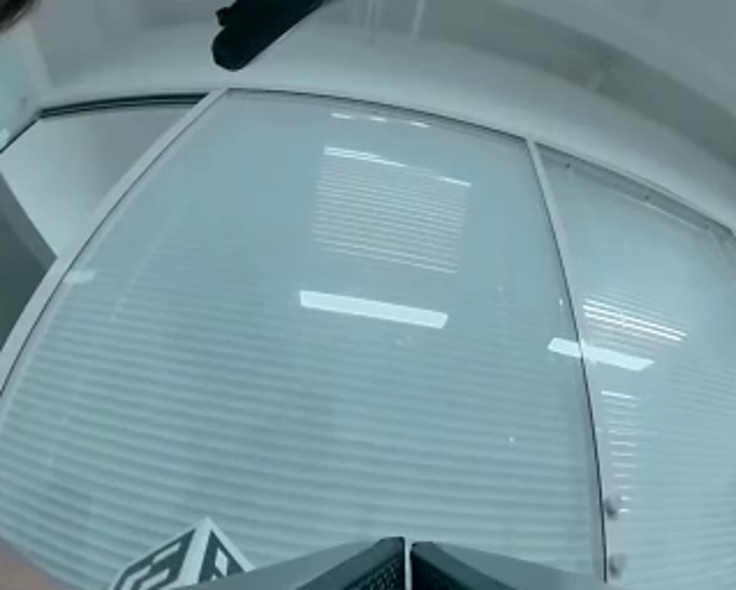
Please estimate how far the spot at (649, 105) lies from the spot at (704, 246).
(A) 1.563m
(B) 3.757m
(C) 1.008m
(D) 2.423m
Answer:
(A)
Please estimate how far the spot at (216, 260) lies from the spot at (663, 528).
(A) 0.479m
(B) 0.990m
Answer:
(B)
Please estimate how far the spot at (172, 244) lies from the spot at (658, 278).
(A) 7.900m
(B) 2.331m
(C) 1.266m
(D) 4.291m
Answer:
(C)
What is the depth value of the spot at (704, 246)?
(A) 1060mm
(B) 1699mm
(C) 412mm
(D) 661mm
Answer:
(A)
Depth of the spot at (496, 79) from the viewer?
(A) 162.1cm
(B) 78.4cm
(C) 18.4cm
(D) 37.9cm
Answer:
(A)
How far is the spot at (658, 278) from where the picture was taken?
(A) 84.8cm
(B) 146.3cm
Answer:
(A)
